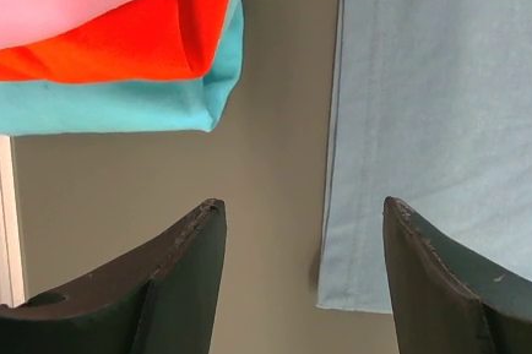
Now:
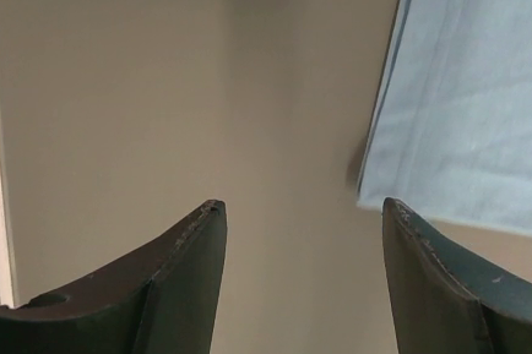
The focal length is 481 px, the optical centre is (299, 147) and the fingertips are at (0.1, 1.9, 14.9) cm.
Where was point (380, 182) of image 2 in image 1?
[334, 285]
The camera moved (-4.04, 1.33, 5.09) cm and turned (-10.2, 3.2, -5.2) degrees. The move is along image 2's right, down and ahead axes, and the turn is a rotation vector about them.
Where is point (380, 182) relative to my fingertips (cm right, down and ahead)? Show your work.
Match in image 1: (334, 285)
Lens distortion: small
Corrected for the turn = (334, 285) rotated by (10.2, -3.2, 5.2) degrees = (298, 197)
Parallax in x = 298 − 380 = -82 px
Pixels from centre = 298 − 299 = -1 px
Depth = (focal length × move right − pixels from centre × move ahead) / parallax = (481 × (-4.04) − (-1) × 5.09) / (-82) = (-1943.24 − (-5.09)) / (-82) = -1938.15 / (-82) = 23.6 cm
Right of the camera = (x − centre x) × depth / focal length = (380 − 299) × 23.6 / 481 = 4.0 cm
Down from the camera = (y − centre y) × depth / focal length = (182 − 147) × 23.6 / 481 = 1.7 cm
From the fingertips = (right, down, depth) − fingertips = (4.0, 1.7, 23.6) − (0.1, 1.9, 14.9) = (3.9, -0.2, 8.7) cm
Would the fingertips close on that exact spot? no
